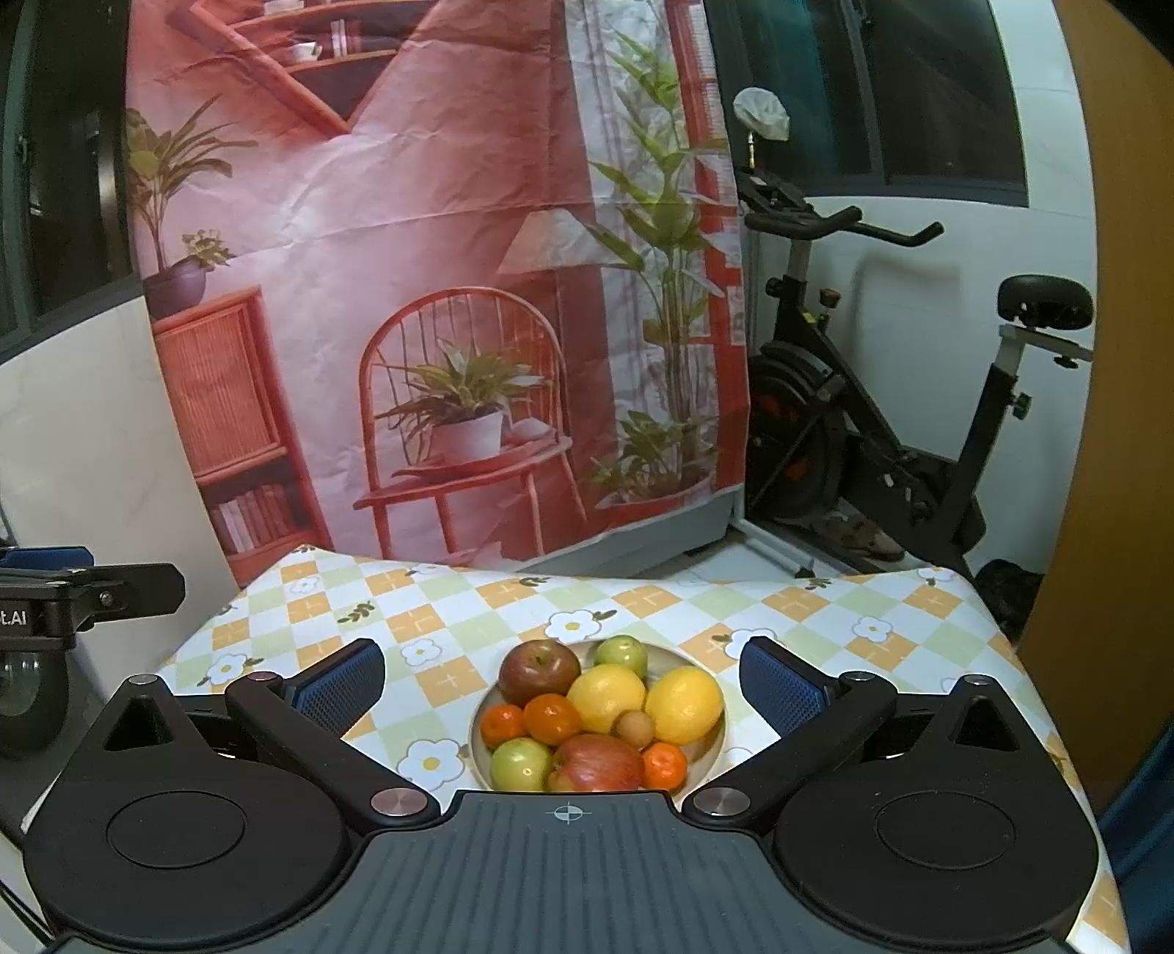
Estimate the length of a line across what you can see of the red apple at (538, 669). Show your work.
Physical size: about 6.5 cm
Endpoints: (498, 681), (578, 658)
Size in the image = sqrt((578 - 498)^2 + (681 - 658)^2) = 83 px
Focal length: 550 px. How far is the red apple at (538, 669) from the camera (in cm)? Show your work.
Distance = focal length * physical size / size in the image = 550 * 6.5 / 83 = 43.1 cm
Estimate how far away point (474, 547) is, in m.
1.130
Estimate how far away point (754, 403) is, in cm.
138.8
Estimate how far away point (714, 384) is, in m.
1.256
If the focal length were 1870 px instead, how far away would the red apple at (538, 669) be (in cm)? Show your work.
Distance = focal length * physical size / size in the image = 1870 * 6.5 / 83 = 146.4 cm
